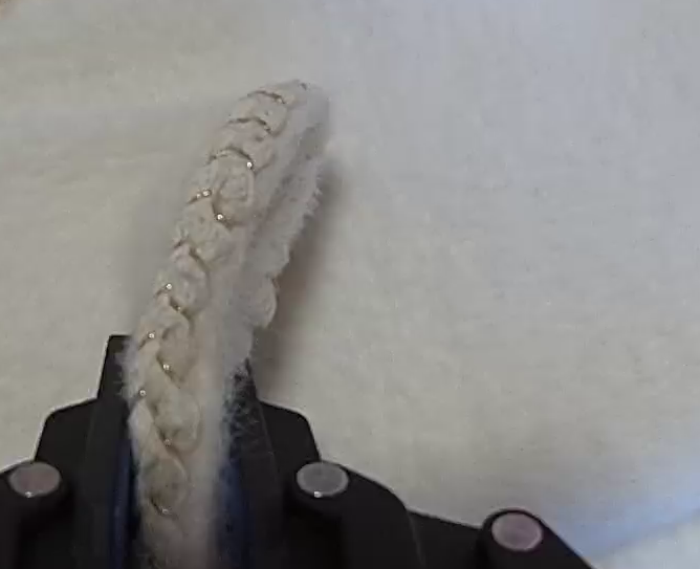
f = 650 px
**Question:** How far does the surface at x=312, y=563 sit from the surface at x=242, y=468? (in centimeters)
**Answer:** Estimated: 1.8 cm.

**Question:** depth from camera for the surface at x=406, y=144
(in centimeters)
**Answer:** It's 15.4 cm away.

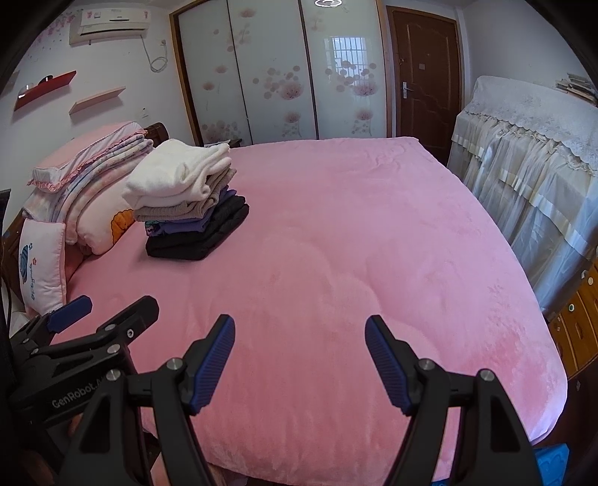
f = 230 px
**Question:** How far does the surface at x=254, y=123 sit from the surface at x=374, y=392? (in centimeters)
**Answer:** Estimated: 246.7 cm.

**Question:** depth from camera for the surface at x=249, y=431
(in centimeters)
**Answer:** It's 27.3 cm away.

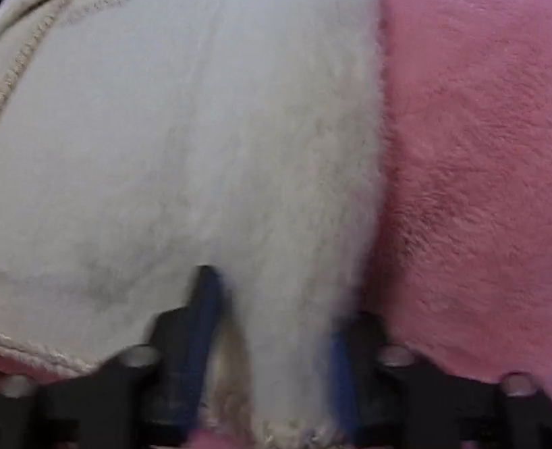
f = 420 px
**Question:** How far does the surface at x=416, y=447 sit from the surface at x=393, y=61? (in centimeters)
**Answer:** Estimated: 10.1 cm.

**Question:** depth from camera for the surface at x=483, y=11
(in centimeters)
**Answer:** It's 10.3 cm away.

